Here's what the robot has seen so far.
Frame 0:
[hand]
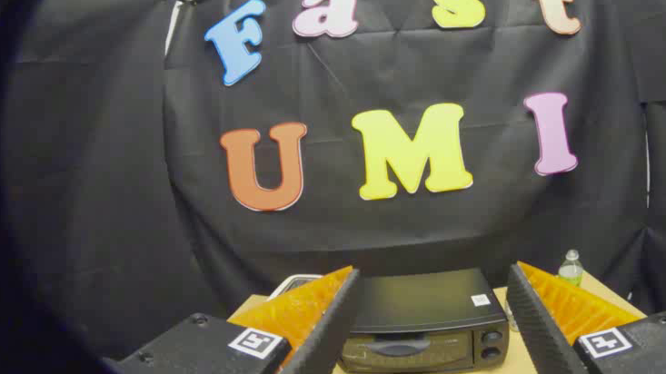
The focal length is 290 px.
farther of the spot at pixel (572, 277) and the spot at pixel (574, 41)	The spot at pixel (574, 41).
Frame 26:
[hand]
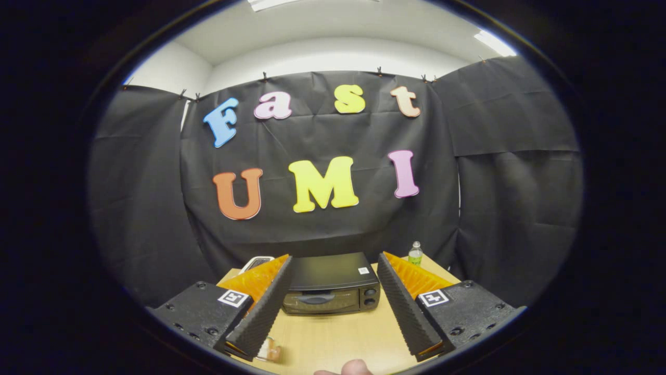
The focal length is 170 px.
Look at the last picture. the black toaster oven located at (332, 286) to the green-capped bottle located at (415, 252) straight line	37.9 cm.
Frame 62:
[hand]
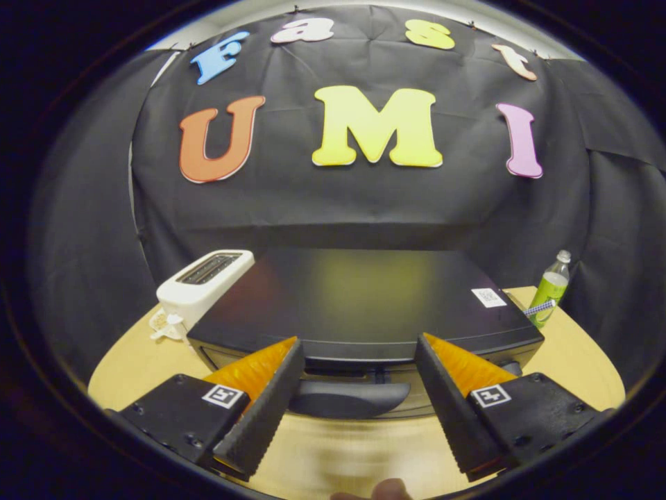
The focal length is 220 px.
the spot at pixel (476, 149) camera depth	47.5 cm.
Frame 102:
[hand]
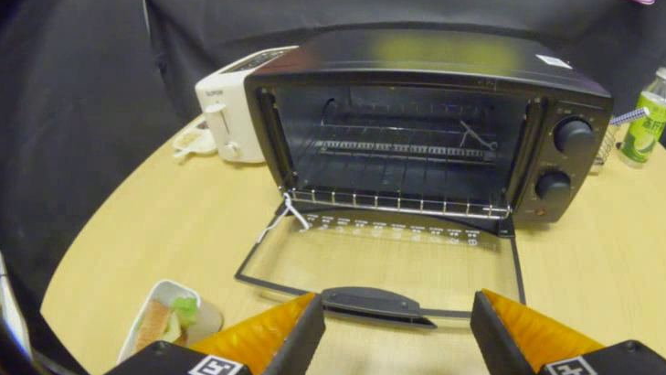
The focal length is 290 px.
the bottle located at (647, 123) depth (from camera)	23.1 cm.
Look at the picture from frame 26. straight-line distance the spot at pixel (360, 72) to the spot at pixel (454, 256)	178.5 cm.
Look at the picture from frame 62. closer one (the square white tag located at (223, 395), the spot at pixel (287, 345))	The square white tag located at (223, 395).
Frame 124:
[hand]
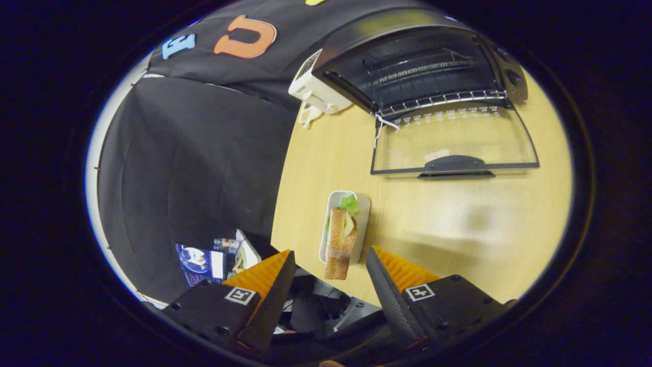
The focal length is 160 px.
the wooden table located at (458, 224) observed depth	17.6 cm.
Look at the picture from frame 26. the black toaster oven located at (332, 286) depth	41.7 cm.
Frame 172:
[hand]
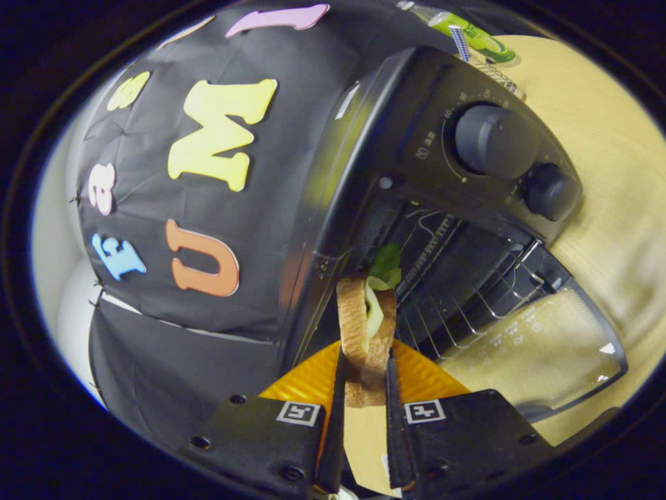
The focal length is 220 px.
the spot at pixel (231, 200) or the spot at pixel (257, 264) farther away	The spot at pixel (257, 264).
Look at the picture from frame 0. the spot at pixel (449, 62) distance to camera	81.5 cm.
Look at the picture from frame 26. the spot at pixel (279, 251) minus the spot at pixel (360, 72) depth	-14.5 cm.
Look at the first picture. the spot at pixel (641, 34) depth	44.3 cm.
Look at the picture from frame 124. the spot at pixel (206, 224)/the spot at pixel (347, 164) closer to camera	The spot at pixel (347, 164).
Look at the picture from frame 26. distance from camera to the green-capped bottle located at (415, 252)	58.8 cm.
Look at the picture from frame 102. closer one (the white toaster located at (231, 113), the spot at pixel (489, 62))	The spot at pixel (489, 62).
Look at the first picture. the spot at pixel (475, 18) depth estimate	77.3 cm.
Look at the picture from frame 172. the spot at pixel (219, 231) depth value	60.2 cm.
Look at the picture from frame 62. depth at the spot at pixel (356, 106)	48.8 cm.
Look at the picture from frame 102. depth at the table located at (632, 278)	16.9 cm.
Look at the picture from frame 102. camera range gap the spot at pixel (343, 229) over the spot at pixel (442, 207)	5.0 cm.
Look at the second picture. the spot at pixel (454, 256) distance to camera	95.3 cm.
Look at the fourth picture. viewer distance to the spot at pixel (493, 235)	27.5 cm.
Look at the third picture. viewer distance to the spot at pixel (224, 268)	35.9 cm.
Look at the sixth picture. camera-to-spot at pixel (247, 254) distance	63.8 cm.
